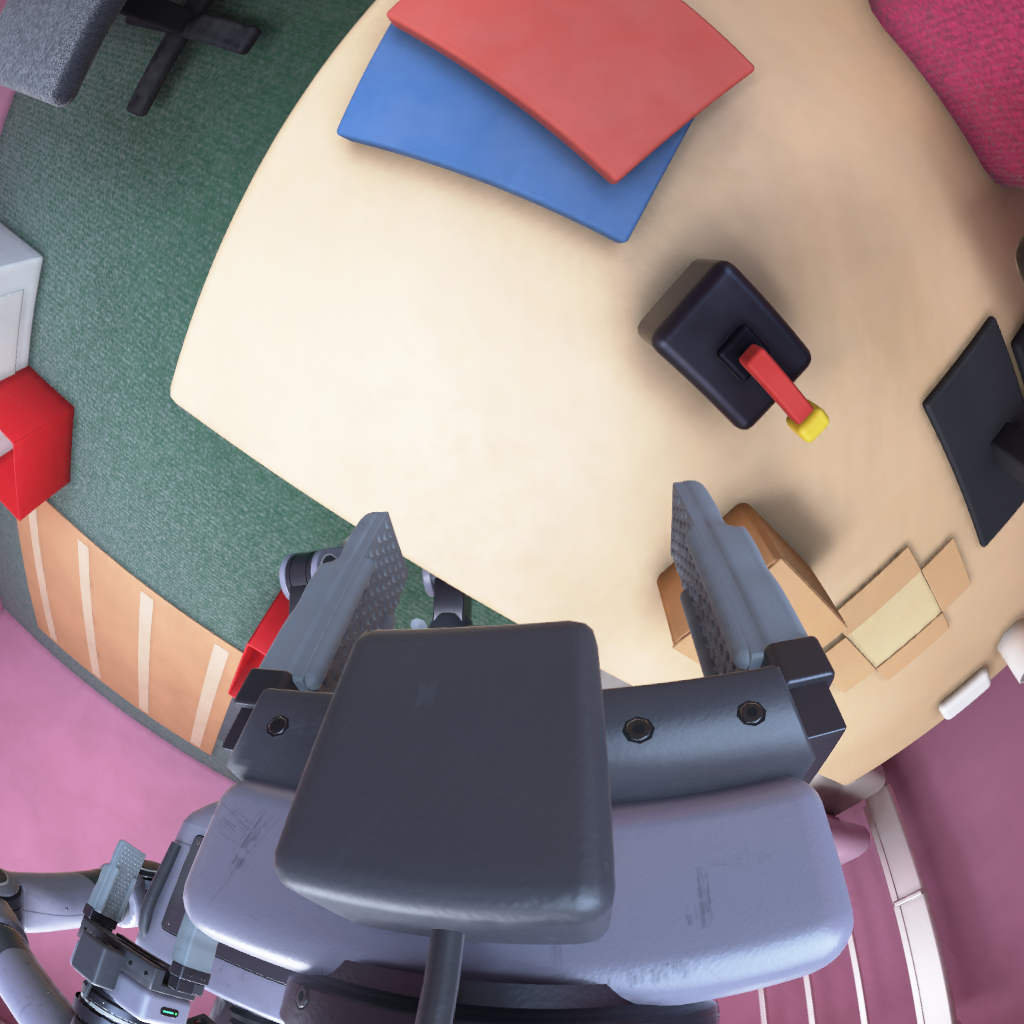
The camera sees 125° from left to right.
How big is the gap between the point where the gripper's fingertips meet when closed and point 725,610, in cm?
7.7

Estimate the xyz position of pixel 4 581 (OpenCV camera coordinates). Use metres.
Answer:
(-3.544, 0.485, 1.846)

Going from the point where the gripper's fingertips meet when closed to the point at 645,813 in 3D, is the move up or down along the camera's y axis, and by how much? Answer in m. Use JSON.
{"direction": "down", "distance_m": 0.032}

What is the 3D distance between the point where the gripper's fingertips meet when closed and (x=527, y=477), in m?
0.24

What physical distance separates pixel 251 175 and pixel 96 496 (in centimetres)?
141.3

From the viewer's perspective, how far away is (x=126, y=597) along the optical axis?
5.414ft

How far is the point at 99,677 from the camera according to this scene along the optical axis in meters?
2.15

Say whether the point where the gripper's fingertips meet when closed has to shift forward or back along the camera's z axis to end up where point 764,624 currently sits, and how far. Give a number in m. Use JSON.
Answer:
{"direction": "back", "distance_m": 0.072}

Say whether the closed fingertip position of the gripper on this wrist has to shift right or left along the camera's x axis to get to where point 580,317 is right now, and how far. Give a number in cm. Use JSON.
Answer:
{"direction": "right", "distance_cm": 4.4}

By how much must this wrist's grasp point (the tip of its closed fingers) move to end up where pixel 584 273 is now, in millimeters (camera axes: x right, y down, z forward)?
(46, -179, 148)

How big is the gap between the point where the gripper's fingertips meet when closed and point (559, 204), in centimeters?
23.1

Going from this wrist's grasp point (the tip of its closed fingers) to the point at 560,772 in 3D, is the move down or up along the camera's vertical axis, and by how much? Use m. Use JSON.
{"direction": "down", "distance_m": 0.017}

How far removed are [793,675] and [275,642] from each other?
116 millimetres

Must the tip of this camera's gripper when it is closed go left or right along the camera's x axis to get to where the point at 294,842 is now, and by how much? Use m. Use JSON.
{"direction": "left", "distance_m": 0.027}

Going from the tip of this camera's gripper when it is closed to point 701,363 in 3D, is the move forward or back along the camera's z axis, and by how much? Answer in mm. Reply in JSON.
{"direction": "forward", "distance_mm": 114}

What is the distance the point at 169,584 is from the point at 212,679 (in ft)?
1.97

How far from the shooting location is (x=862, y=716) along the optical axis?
580mm

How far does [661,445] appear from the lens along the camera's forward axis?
0.37m

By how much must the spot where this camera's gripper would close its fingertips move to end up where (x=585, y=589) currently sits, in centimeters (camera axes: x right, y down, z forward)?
(6.6, 7.0, 29.8)

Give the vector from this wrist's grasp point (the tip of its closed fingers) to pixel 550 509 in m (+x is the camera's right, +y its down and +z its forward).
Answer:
(0.027, -0.009, 0.253)
